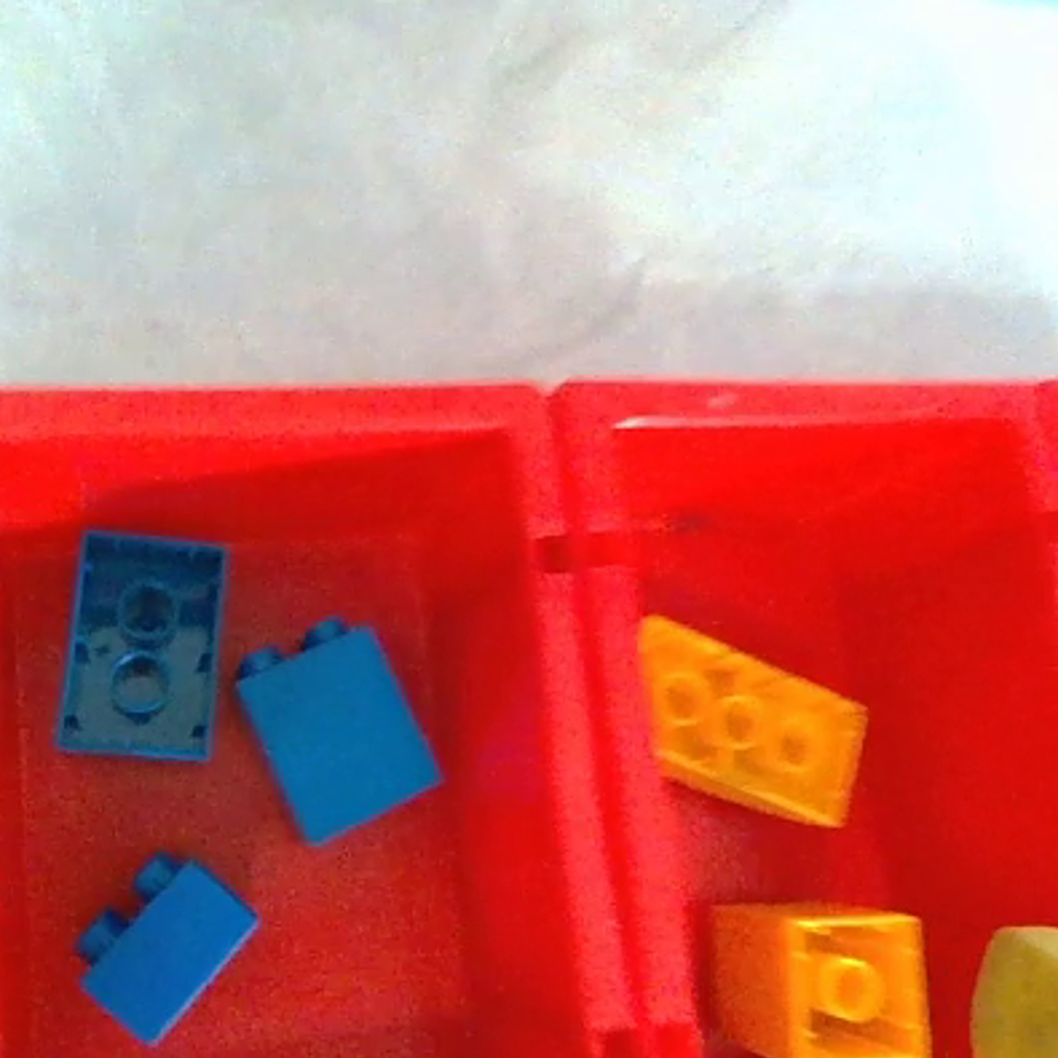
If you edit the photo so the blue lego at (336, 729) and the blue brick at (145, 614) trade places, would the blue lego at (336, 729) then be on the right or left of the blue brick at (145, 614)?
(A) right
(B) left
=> (B)
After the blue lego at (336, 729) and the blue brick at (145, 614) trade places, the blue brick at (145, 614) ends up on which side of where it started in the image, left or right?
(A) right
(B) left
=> (A)
